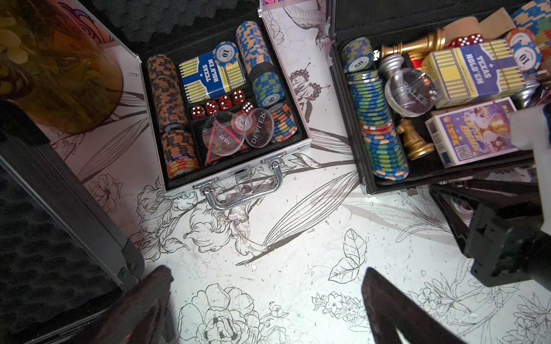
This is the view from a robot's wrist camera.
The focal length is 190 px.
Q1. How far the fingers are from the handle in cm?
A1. Around 17.4 cm

